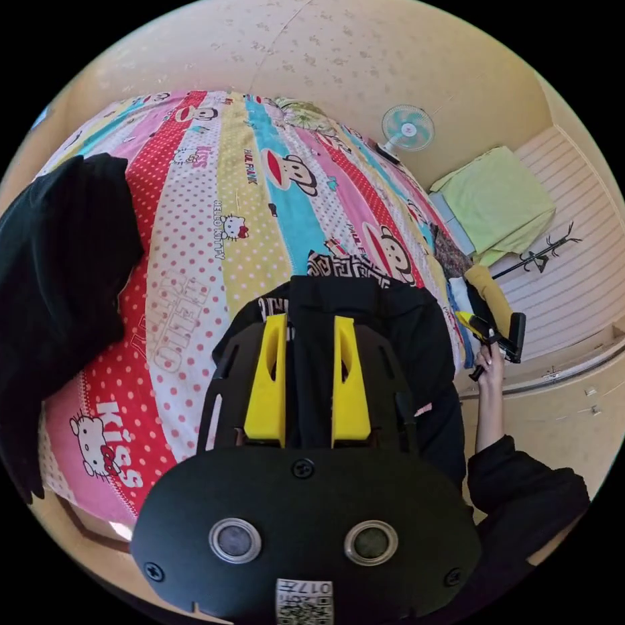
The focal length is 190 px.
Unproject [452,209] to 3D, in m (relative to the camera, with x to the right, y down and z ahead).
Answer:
(1.575, -1.181, 1.613)

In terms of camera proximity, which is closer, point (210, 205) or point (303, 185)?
point (210, 205)

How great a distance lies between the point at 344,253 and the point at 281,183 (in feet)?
0.802

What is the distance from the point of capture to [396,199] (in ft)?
2.394

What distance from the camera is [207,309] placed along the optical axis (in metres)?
0.235

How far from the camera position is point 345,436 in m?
0.059

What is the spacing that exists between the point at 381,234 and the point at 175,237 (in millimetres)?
532

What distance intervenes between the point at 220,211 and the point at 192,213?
52mm

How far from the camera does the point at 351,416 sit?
0.215 feet

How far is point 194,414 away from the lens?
176mm

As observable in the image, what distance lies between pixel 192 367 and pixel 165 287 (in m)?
0.119

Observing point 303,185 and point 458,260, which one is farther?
point 458,260

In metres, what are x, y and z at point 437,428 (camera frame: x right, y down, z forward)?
(0.350, 0.318, 0.397)

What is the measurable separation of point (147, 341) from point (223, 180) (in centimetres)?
36.1

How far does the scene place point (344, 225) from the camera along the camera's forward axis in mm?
467

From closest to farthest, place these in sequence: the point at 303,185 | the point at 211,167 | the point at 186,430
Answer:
the point at 186,430 < the point at 211,167 < the point at 303,185

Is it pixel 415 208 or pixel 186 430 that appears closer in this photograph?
pixel 186 430

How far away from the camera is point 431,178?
1.642 metres

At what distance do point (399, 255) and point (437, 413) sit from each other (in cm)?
47.8

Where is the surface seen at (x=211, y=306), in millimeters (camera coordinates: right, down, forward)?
(-138, -9, 239)

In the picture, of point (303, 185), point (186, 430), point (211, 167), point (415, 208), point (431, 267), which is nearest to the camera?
point (186, 430)

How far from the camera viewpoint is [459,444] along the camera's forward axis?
14.04 inches

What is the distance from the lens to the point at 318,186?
49.3cm
